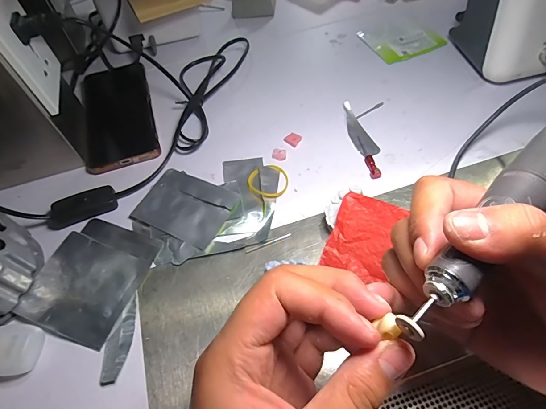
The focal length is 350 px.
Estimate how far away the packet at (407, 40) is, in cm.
47.3
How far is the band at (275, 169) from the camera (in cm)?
35.0
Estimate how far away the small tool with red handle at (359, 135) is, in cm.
37.1
